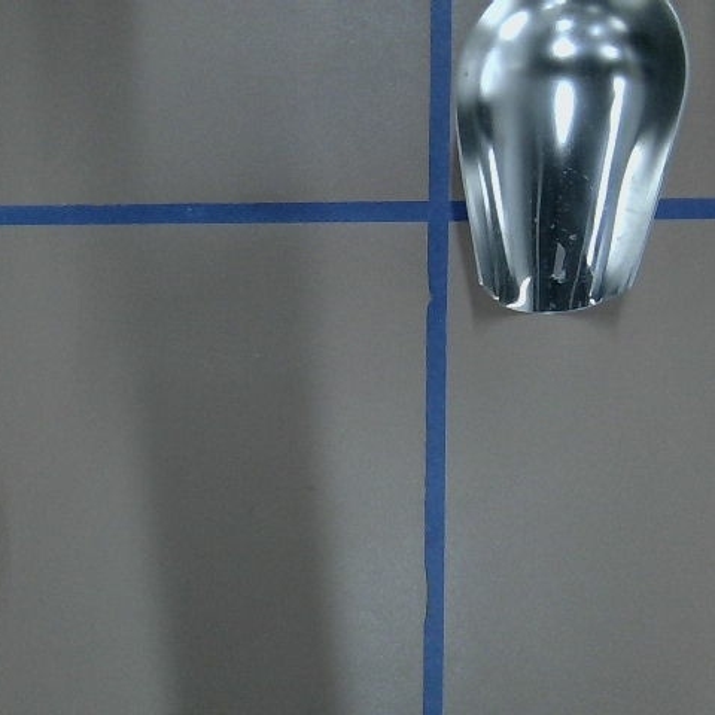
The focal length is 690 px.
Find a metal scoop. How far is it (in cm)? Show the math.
Location: (566, 136)
Endpoints: (458, 157), (671, 157)
Span in pixels = 671 - 458 = 213 px
Actual span ≈ 9.2 cm
Distance from the camera = focal length · actual span / span in pixels = 690 · 9.2 / 213 = 29.8 cm
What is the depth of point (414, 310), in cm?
34.0
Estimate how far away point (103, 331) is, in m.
0.351
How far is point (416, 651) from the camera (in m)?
0.349
